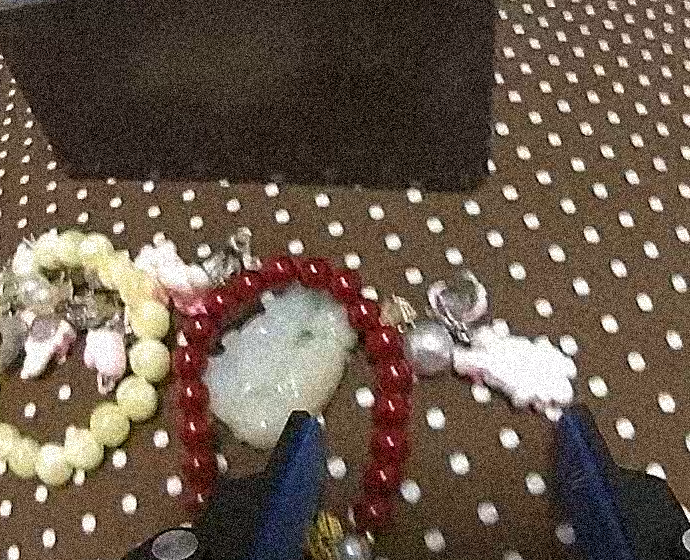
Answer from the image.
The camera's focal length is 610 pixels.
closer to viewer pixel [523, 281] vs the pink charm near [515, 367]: The pink charm near [515, 367]
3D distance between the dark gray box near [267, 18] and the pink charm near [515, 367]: 95 millimeters
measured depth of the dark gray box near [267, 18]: 131 millimeters
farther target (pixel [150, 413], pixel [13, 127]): Pixel [13, 127]
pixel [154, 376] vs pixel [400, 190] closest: Pixel [154, 376]
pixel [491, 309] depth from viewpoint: 143 millimeters
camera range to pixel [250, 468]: 128 millimeters
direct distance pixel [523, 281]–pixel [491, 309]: 12 millimeters
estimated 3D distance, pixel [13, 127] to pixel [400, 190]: 168 millimeters
